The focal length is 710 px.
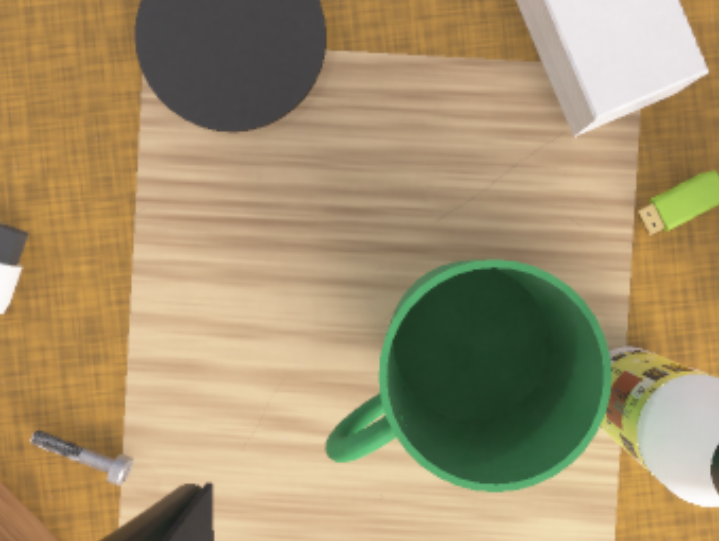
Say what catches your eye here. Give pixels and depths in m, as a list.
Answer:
- mug [486, 378]: 0.372 m
- block [605, 15]: 0.323 m
- coaster [230, 35]: 0.380 m
- bottle [703, 435]: 0.242 m
- plug [684, 202]: 0.358 m
- bolt [85, 457]: 0.380 m

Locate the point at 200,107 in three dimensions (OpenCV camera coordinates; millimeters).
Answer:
(-83, -86, 381)

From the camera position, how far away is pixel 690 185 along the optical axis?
358 mm

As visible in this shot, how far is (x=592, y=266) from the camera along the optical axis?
371 millimetres

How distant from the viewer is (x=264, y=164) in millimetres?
383

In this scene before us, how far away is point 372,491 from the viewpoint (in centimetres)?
38.1

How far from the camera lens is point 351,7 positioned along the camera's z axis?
0.379 metres

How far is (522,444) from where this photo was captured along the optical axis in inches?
12.07

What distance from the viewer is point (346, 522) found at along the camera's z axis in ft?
1.254

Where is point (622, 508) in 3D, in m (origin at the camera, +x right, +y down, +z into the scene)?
(0.141, 0.127, 0.372)

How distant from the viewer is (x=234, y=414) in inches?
15.20
